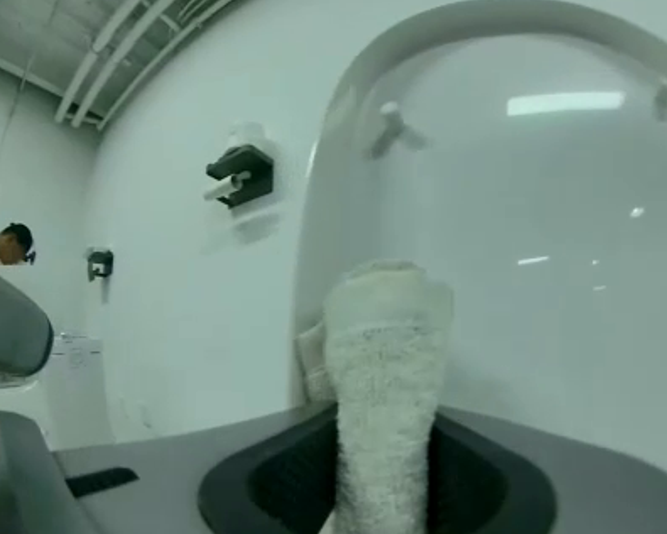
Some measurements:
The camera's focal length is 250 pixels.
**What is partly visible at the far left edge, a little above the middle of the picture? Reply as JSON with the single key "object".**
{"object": "person's head"}

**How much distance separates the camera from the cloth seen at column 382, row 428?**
about 76 mm

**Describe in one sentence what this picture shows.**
A gripper holds a fuzzy whitish cloth in front of a large glossy white rounded surface, in a white room with dark wall fixtures and pipes along the ceiling.

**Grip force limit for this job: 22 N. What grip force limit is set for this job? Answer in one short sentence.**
The grip force limit is 22 N.

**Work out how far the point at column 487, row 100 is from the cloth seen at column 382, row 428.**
about 239 mm

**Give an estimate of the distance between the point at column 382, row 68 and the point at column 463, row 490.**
about 305 mm

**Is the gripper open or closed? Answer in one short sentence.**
The gripper is closed around something.

